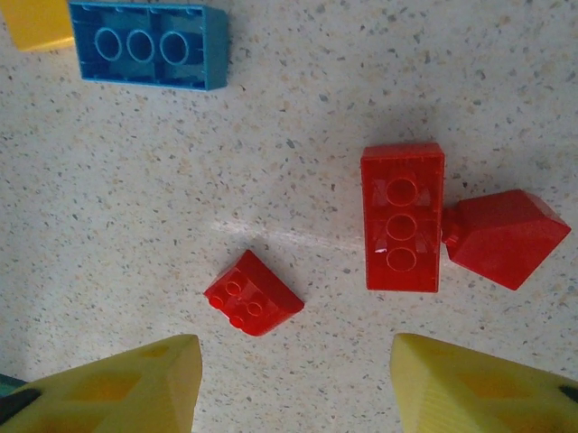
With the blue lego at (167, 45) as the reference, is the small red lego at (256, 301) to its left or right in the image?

Right

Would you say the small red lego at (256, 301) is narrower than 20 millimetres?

No

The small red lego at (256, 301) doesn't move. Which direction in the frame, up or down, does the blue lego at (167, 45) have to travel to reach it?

Down

